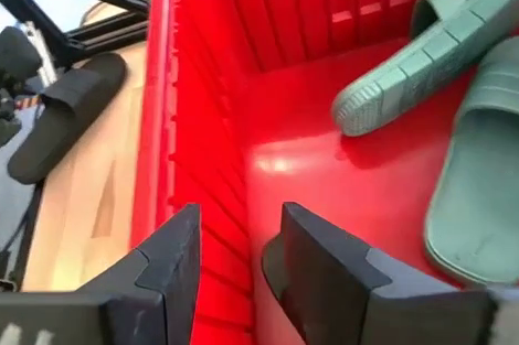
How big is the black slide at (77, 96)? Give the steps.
True size ≈ 25.3 cm
Opposite edges: (10, 174), (114, 54)
Size in pixels = √((114 - 10)² + (174 - 54)²) = 159 px
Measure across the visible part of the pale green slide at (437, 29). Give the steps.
True size ≈ 8.4 cm
Opposite edges: (416, 4), (467, 66)
Size in pixels = √((467 - 416)² + (66 - 4)²) = 80 px
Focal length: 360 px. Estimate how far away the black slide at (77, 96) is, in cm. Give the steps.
Distance from the camera = focal length × true size / size in pixels = 360 × 25.3 / 159 = 57.3 cm
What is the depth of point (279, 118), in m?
0.451
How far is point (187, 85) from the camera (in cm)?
30.2
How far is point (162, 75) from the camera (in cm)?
27.3
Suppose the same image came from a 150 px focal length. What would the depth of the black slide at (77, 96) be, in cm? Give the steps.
Distance from the camera = focal length × true size / size in pixels = 150 × 25.3 / 159 = 23.9 cm
